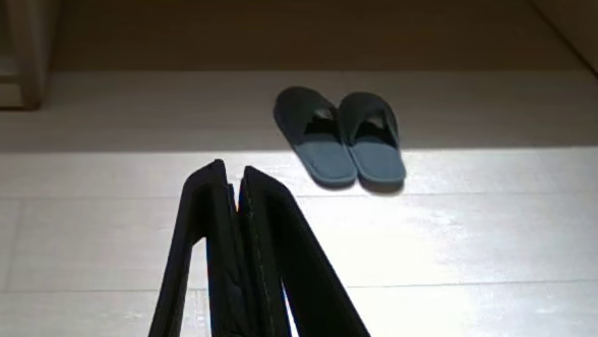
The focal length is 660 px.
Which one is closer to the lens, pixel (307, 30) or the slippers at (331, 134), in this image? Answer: The slippers at (331, 134)
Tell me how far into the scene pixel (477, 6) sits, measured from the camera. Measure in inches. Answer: 69.1 in
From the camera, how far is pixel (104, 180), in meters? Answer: 1.088 m
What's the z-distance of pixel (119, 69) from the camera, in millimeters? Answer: 1347 mm
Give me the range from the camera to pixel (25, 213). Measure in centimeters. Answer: 100.1 cm
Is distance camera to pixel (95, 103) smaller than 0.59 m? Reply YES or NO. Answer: NO
